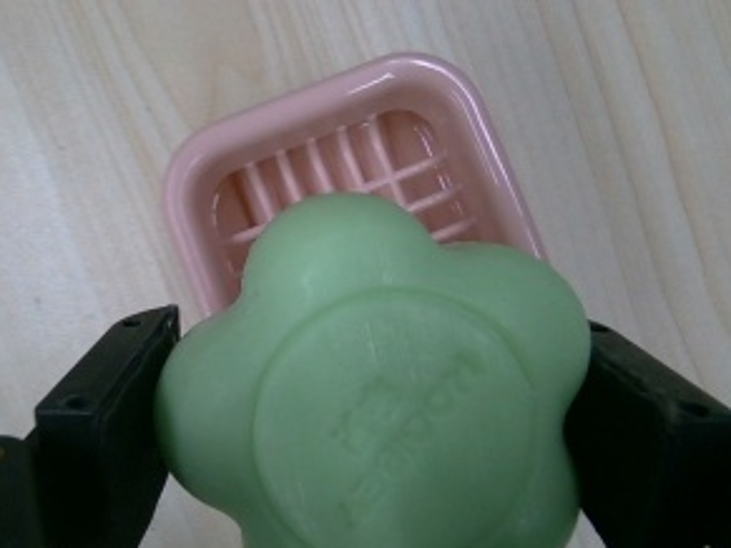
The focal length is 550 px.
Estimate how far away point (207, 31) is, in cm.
16.4
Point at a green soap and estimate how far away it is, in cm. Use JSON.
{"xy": [365, 395], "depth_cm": 6.7}
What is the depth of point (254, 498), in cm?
7.1
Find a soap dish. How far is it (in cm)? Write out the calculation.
Position in the image: (380, 131)
Edge pixels: (166, 207), (500, 150)
Size in the image = sqrt((500 - 166)**2 + (207 - 150)**2) = 339 px
Actual size ~ 8.3 cm
Depth = focal length * actual size / size in the image = 550 * 8.3 / 339 = 13.5 cm
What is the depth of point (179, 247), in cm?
13.3
